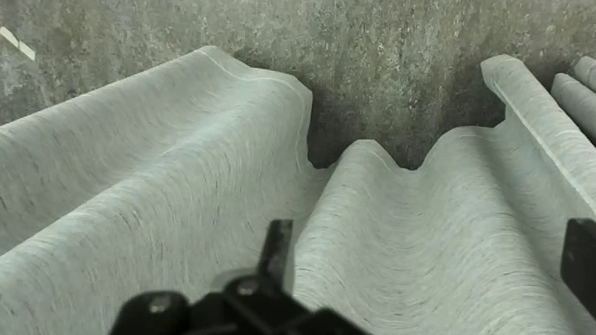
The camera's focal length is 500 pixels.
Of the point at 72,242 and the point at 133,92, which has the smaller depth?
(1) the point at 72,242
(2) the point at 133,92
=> (1) the point at 72,242
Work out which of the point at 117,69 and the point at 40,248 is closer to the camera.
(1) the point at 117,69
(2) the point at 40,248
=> (2) the point at 40,248
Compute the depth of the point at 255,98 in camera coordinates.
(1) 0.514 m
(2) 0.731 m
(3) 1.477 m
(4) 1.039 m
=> (4) 1.039 m
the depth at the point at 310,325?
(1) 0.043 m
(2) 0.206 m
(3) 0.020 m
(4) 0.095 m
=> (4) 0.095 m
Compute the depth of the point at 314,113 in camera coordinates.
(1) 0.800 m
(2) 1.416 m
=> (2) 1.416 m
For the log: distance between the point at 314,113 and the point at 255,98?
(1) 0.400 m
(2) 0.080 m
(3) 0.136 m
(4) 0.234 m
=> (1) 0.400 m
